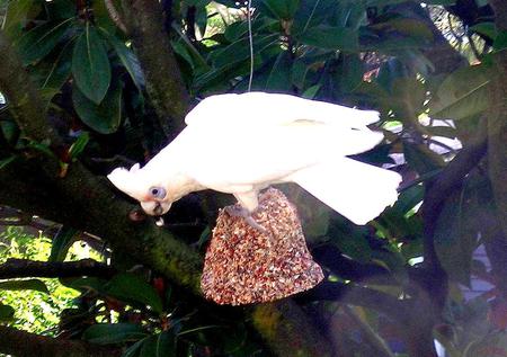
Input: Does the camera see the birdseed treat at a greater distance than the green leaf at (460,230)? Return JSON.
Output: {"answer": false}
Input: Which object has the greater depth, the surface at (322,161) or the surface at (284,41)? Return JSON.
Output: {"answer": "surface at (284,41)"}
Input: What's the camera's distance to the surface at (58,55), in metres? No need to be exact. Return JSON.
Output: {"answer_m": 1.8}
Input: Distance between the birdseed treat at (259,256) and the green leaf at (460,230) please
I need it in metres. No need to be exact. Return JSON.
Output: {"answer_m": 0.5}
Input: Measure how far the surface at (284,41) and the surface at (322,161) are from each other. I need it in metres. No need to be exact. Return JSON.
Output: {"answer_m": 0.5}
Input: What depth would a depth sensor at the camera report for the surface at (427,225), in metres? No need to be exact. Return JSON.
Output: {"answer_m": 1.9}
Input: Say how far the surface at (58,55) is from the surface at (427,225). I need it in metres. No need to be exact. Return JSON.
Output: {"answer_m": 0.6}
